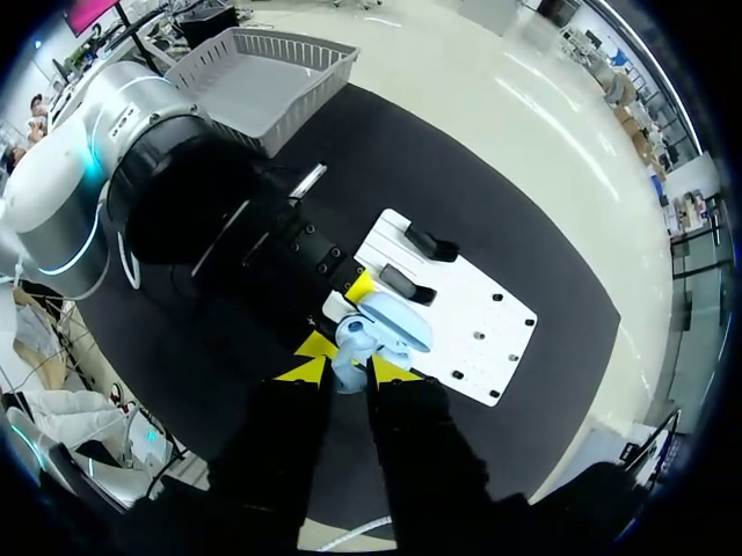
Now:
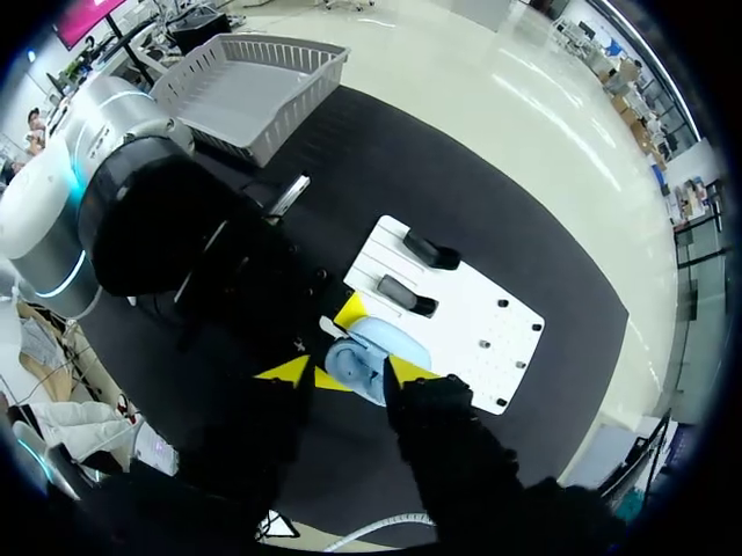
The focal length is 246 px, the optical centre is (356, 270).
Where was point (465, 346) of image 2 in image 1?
[461, 337]
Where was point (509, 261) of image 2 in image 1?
[504, 257]
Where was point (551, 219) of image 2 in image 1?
[546, 220]
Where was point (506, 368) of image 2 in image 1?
[499, 361]
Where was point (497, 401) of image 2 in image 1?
[491, 392]
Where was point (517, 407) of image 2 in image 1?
[509, 400]
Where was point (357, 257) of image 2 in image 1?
[360, 247]
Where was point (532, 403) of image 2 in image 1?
[524, 398]
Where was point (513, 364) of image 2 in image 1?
[506, 357]
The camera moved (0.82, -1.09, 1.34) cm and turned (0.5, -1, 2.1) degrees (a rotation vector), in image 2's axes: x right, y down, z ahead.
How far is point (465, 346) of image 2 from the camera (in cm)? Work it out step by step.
Match in image 1: (461, 337)
Lens distortion: too large to triangulate
Depth ≈ 27.6 cm
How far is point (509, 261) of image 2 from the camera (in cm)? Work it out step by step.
Match in image 1: (504, 257)
Lens distortion: too large to triangulate
Depth ≈ 29.9 cm
